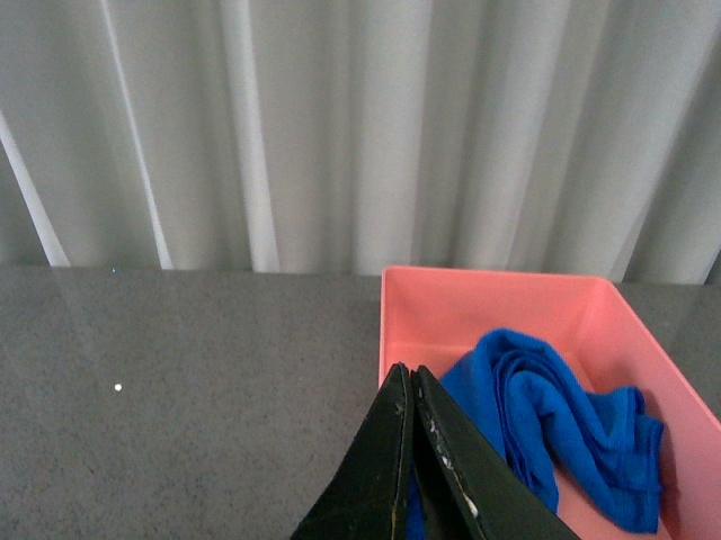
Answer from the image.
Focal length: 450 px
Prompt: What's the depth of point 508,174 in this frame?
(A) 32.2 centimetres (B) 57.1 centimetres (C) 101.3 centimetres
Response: B

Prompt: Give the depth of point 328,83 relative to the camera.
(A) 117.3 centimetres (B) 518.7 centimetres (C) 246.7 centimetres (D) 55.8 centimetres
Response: D

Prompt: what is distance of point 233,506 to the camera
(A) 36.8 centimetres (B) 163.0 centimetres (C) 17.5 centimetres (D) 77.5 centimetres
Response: A

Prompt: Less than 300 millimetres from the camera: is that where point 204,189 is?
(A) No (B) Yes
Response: A

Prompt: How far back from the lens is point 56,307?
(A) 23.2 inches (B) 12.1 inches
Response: A

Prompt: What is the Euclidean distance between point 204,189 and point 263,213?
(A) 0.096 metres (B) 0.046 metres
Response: A

